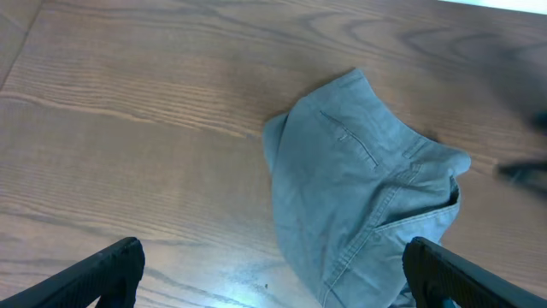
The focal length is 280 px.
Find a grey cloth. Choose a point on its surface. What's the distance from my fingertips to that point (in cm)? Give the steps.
Where the fingertips would meet: at (272, 252), depth ≈ 9.5 cm
Grey cloth: at (365, 192), depth ≈ 43.4 cm
Forward = object depth − fingertip depth = 43.4 − 9.5 = 33.9 cm
Right of the fingertips ≈ 14.2 cm
Down from the fingertips ≈ 2.7 cm
Straight-line distance = √(forward² + right² + down²) = √(33.9² + 14.2² + 2.7²) = 36.9 cm
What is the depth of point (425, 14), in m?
0.55
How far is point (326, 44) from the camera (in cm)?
52.9
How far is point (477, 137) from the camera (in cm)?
48.2
